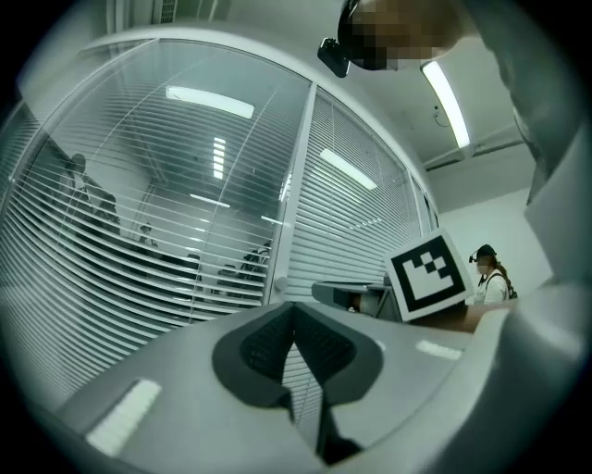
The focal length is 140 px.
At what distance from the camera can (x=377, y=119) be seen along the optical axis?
111.9 centimetres

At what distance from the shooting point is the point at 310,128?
1.705 ft

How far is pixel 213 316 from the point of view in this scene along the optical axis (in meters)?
0.245

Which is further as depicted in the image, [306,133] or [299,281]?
[306,133]

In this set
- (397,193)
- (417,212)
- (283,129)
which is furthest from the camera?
(417,212)

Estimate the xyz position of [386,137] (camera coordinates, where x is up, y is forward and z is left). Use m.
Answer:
(0.983, 1.086, -0.902)

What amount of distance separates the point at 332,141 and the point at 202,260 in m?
0.700

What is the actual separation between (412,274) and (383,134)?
1.599 metres

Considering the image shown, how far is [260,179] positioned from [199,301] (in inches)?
13.19

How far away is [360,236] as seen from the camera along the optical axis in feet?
1.698

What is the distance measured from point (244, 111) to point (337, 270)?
62.9 cm

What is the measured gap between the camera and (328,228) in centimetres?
44.9

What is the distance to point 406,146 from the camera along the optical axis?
1453 mm

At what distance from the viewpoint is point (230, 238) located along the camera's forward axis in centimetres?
29.5

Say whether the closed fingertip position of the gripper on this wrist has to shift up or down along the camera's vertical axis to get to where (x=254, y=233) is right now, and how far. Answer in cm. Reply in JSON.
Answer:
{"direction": "up", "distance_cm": 5.7}

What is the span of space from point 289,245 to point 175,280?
26.3 centimetres

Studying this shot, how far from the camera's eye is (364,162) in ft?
2.255

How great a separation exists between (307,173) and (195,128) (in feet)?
1.235

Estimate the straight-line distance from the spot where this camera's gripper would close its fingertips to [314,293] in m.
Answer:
0.092

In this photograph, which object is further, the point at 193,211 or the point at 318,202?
the point at 318,202

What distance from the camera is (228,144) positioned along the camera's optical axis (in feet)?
1.088

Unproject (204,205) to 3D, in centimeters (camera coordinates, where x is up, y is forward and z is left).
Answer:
(6.7, 28.3, 20.9)

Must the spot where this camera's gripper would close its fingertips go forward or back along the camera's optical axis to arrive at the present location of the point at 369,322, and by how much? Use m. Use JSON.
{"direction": "back", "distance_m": 0.042}

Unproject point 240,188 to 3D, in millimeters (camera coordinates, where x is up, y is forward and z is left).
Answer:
(120, 332, 143)

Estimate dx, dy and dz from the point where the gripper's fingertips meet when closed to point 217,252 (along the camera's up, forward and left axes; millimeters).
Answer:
(16, 172, 180)

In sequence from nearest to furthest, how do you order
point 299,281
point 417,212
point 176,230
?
point 176,230, point 299,281, point 417,212

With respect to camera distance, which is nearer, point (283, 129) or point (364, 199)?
point (283, 129)
